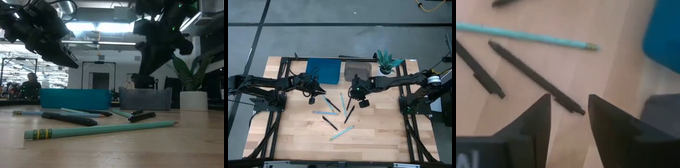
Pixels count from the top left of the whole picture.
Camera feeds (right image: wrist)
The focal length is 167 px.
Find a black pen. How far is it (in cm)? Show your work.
Pixel: (535, 78)
Edge pixels: (491, 41), (583, 115)
Apparent size = sqrt((583 - 491)^2 + (115 - 41)^2) = 118 px
Real size: about 14.4 cm
Distance from the camera = focal length * real size / apparent size = 167 * 14.4 / 118 = 20.4 cm
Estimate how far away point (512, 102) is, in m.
0.193
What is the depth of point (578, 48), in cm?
21.7
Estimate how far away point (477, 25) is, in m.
0.185
